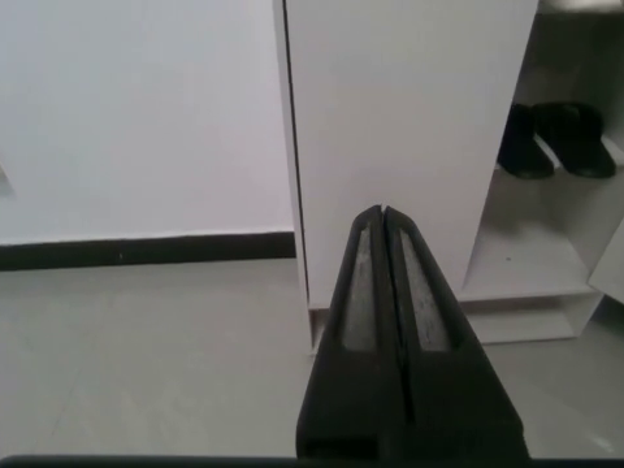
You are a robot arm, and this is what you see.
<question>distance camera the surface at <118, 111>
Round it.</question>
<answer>72 centimetres</answer>
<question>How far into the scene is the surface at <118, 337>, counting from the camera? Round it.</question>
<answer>81 centimetres</answer>
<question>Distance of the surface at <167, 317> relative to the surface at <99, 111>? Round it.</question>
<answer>38 centimetres</answer>
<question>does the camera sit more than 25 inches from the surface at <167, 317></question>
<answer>Yes</answer>
